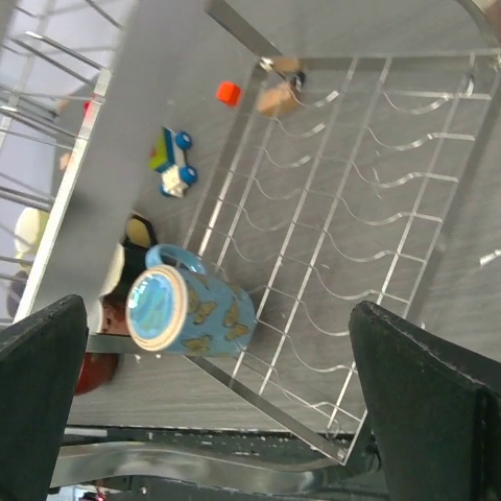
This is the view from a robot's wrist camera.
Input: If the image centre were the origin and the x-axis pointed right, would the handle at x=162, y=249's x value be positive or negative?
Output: negative
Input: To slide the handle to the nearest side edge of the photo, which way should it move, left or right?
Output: left
